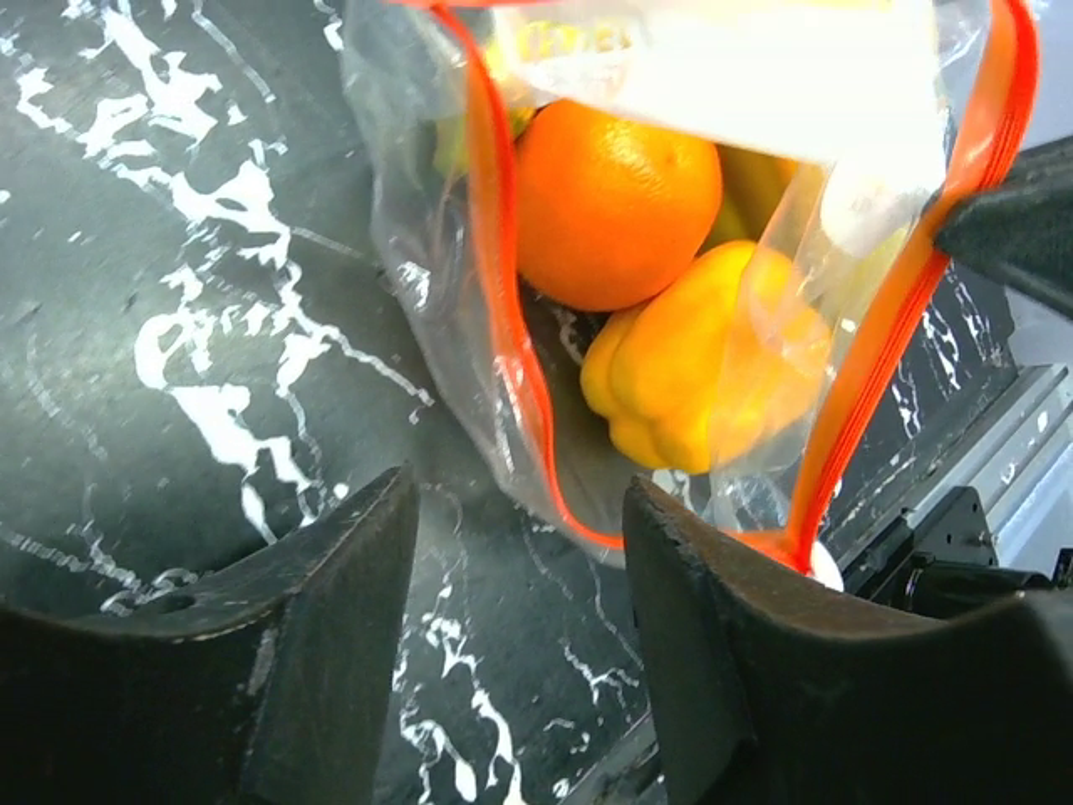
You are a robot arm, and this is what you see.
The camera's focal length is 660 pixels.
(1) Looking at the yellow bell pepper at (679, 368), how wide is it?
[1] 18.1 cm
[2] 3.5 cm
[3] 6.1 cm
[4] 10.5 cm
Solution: 3
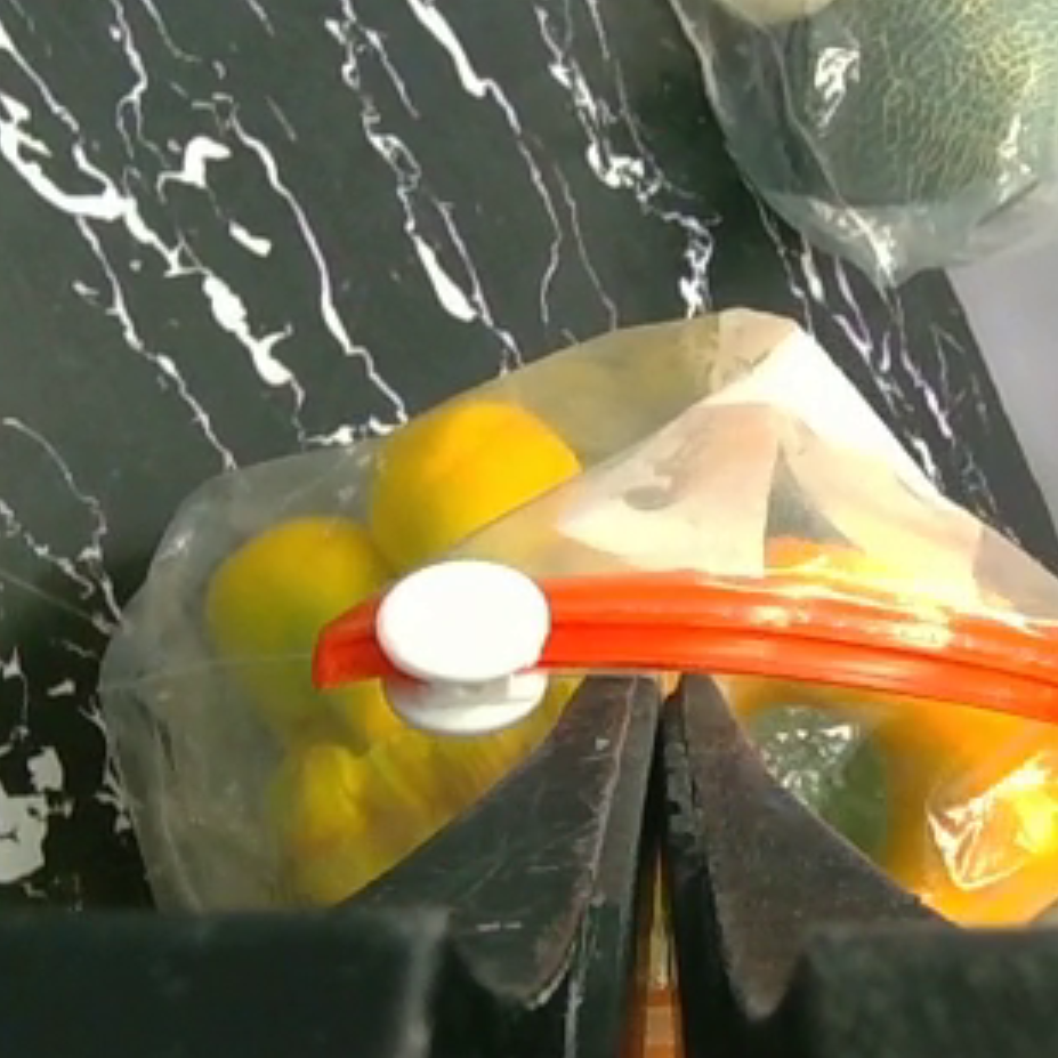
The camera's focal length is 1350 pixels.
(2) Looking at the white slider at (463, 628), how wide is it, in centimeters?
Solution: 1.5 cm
